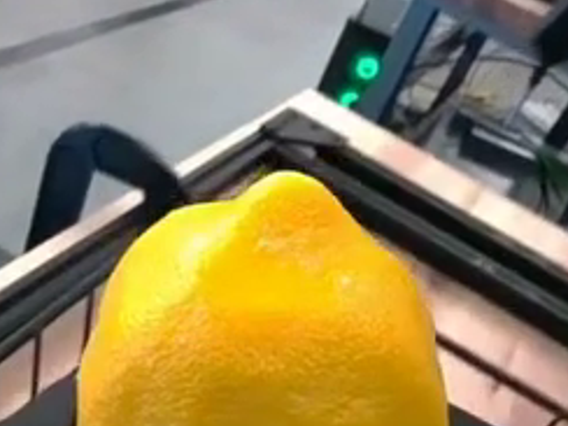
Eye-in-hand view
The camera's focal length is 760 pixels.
lens-to-surface at <159, 250> distance: 8.9 centimeters
closest to lens, the surface at <245, 22> or the surface at <320, 150>: the surface at <320, 150>
the surface at <466, 378> camera distance: 48.9 centimeters
nearer of the surface at <469, 271> and the surface at <164, 315>: the surface at <164, 315>
